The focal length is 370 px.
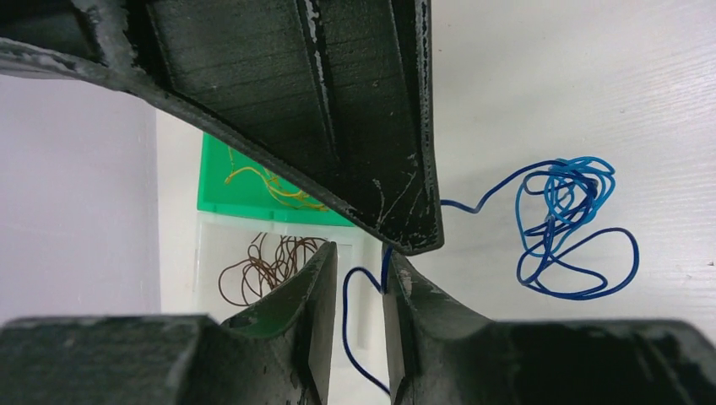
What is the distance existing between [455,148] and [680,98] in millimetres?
139

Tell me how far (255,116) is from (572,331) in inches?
2.84

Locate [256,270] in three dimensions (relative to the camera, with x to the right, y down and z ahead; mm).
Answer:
(-127, 79, 431)

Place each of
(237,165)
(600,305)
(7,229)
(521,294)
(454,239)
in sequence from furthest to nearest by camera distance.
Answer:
(7,229) > (237,165) > (454,239) > (521,294) > (600,305)

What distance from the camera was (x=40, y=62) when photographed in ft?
0.208

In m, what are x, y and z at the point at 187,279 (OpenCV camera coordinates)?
(-0.266, 0.115, 0.545)

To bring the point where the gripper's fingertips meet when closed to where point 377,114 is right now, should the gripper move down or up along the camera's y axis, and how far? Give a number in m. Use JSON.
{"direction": "up", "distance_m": 0.039}

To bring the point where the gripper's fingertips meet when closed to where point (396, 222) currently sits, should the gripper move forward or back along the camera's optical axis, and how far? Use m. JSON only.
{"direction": "back", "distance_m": 0.052}

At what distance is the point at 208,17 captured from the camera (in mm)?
72

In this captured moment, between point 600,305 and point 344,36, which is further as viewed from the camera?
point 600,305

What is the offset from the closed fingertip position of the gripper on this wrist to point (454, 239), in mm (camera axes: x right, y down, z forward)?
(74, 10, 140)

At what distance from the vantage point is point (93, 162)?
22.61 inches

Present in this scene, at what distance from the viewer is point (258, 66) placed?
77mm

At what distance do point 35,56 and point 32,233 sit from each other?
23.75 inches

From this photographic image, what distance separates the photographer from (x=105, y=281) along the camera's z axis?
561 millimetres

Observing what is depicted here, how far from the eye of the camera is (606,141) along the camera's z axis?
230 mm

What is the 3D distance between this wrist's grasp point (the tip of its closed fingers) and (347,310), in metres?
0.189

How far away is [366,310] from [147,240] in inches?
18.40

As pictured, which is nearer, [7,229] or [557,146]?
[557,146]

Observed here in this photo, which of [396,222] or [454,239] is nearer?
[396,222]

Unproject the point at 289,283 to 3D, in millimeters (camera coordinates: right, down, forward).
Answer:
(-21, 22, 100)

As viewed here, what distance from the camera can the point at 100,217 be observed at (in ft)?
1.871

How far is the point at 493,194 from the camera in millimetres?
272

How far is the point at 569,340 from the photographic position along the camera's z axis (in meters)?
0.032

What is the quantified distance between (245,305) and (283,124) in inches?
15.09

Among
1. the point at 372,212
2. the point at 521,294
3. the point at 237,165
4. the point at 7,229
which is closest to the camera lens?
the point at 372,212
